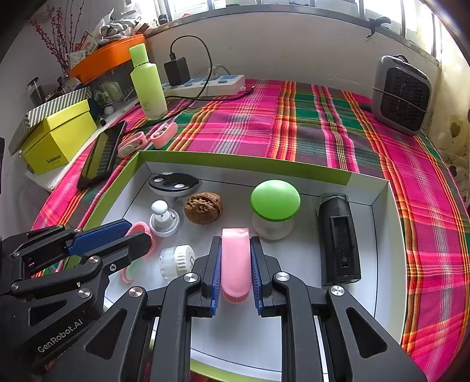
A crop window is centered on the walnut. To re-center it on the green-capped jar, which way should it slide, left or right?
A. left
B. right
B

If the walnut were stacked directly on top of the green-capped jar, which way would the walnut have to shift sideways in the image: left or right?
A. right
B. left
A

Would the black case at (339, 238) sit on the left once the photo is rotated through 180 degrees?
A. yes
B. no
A

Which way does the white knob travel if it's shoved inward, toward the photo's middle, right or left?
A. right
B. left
A

